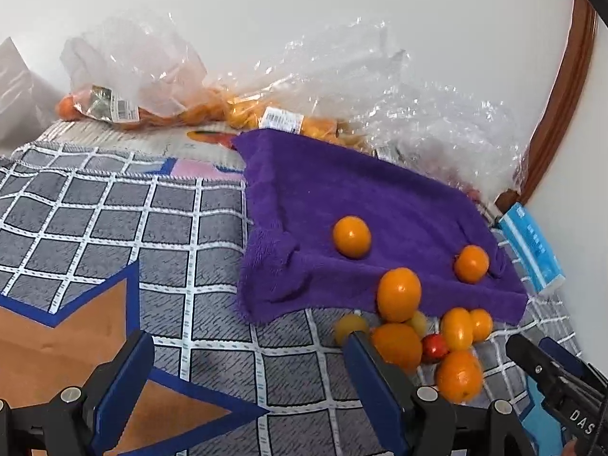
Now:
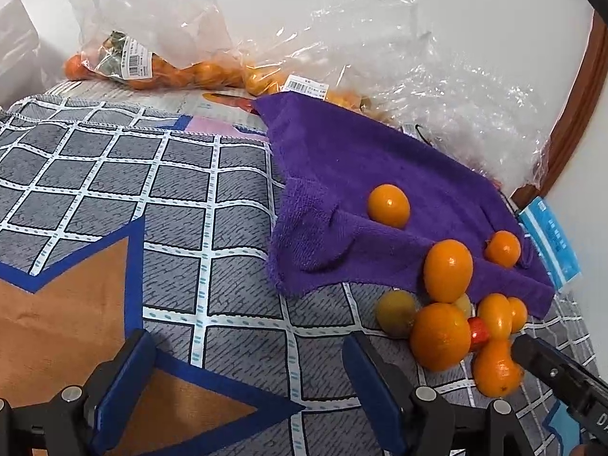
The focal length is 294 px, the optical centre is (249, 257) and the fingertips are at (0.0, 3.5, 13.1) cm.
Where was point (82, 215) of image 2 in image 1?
[87, 260]
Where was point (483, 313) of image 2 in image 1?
[445, 326]
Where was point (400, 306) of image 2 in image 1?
[355, 327]
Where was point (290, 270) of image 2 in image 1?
[256, 304]
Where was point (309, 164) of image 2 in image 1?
[275, 208]
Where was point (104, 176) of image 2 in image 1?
[103, 223]
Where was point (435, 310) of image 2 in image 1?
[388, 329]
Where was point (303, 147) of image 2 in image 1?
[272, 191]
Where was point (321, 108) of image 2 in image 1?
[294, 143]
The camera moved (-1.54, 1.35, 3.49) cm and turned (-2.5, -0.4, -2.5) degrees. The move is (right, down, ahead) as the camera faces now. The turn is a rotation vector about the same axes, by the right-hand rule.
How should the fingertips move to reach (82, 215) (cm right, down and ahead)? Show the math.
In image 1: (87, 260)
Lens distortion: too large to triangulate
Estimated depth ≈ 14.8 cm
Right of the camera ≈ -9.6 cm
Down from the camera ≈ -2.4 cm
From the fingertips = (right, down, depth) - fingertips = (-9.6, -2.4, 14.8) - (0.0, 3.5, 13.1) = (-9.6, -5.9, 1.7) cm
Between the fingers? no
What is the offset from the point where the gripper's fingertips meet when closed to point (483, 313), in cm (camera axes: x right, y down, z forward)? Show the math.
In image 1: (445, 326)
Lens distortion: too large to triangulate
Estimated depth ≈ 16.6 cm
Right of the camera ≈ 17.5 cm
Down from the camera ≈ 4.2 cm
From the fingertips = (right, down, depth) - fingertips = (17.5, 4.2, 16.6) - (0.0, 3.5, 13.1) = (17.5, 0.7, 3.5) cm
Between the fingers? no
